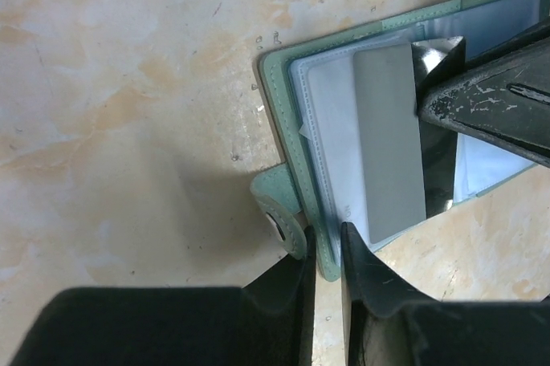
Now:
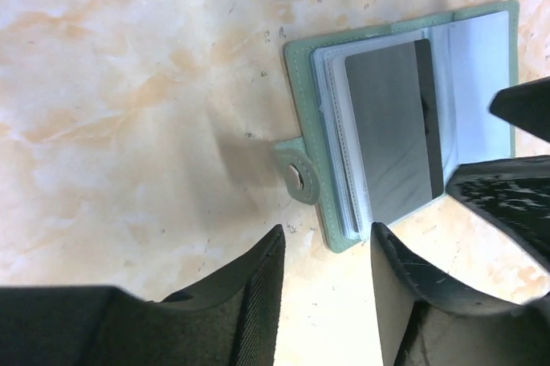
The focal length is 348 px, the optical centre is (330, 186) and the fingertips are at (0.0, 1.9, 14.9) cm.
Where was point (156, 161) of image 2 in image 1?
[124, 192]
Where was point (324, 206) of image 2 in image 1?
[318, 237]
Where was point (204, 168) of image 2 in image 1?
[182, 199]
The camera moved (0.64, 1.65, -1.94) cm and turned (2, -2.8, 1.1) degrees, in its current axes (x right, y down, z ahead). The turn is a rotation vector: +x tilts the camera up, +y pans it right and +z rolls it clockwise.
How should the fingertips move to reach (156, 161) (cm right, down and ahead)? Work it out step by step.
Same point in image 1: (124, 192)
Lens distortion: small
With the camera's turn undone = (124, 192) rotated by (-2, 2.8, -1.1) degrees = (146, 208)
Disparity in y = 208 - 161 = 47 px
Pixels from centre = 208 - 186 = 22 px
Depth = (focal length * move down - pixels from centre * move ahead) / disparity = (348 * 1.65 - 22 * (-1.94)) / 47 = (574.2 - (-42.68)) / 47 = 616.88 / 47 = 13.1 cm
Right of the camera = (x - centre x) * depth / focal length = (156 - 330) * 13.1 / 348 = -6.5 cm
Down from the camera = (y - centre y) * depth / focal length = (161 - 186) * 13.1 / 348 = -0.9 cm
Offset = (right, down, depth) - fingertips = (-6.5, -0.9, 13.1) - (0.0, 1.9, 14.9) = (-6.5, -2.8, -1.8) cm
Between the fingers? no
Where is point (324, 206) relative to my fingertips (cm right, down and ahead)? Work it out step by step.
Same point in image 1: (318, 237)
Lens distortion: small
With the camera's turn undone = (318, 237) rotated by (-2, 2.8, -1.1) degrees = (336, 250)
Disparity in y = 250 - 206 = 44 px
Pixels from centre = 250 - 186 = 64 px
Depth = (focal length * move down - pixels from centre * move ahead) / disparity = (348 * 1.65 - 64 * (-1.94)) / 44 = (574.2 - (-124.16)) / 44 = 698.36 / 44 = 15.9 cm
Right of the camera = (x - centre x) * depth / focal length = (324 - 330) * 15.9 / 348 = -0.3 cm
Down from the camera = (y - centre y) * depth / focal length = (206 - 186) * 15.9 / 348 = 0.9 cm
Offset = (right, down, depth) - fingertips = (-0.3, 0.9, 15.9) - (0.0, 1.9, 14.9) = (-0.3, -1.0, 1.0) cm
Between the fingers? maybe
